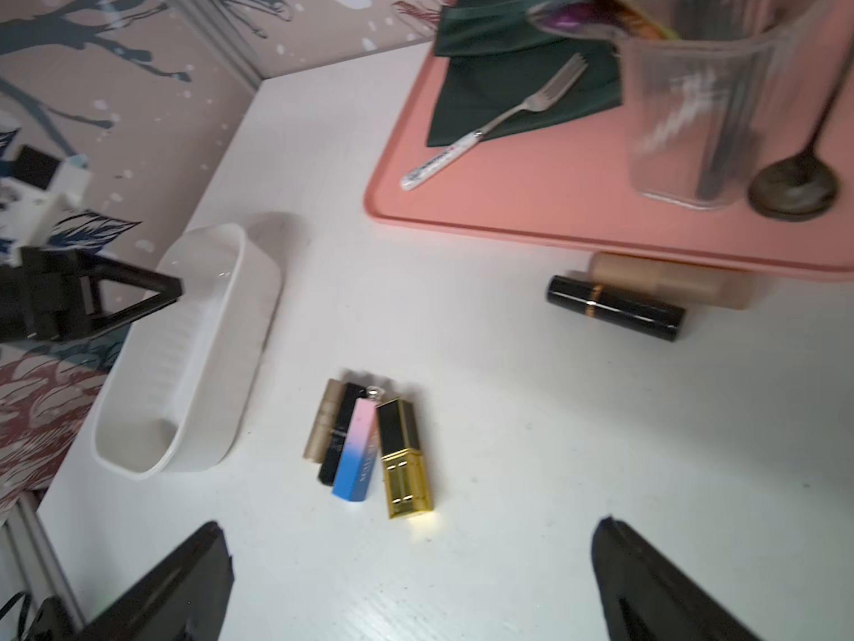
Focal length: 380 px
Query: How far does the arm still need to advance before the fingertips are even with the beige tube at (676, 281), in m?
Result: Approx. 0.151 m.
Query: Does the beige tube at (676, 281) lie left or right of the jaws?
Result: right
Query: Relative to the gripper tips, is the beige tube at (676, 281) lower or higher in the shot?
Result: Higher.
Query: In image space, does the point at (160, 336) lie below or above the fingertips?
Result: Above.
